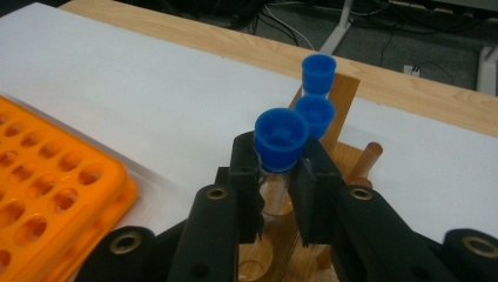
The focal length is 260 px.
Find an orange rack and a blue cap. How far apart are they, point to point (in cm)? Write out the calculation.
Orange rack: pixel (68, 187), depth ≈ 17.1 cm
Blue cap: pixel (281, 127), depth ≈ 8.6 cm
Offset across the image ≈ 13.7 cm
Depth offset = 17.1 - 8.6 = 8.5 cm
Total distance = sqrt(offset across the image^2 + depth offset^2) = sqrt(13.7^2 + 8.5^2) = 16.1 cm
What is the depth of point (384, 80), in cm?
33.4
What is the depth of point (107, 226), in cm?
18.6
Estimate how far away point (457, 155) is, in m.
0.235
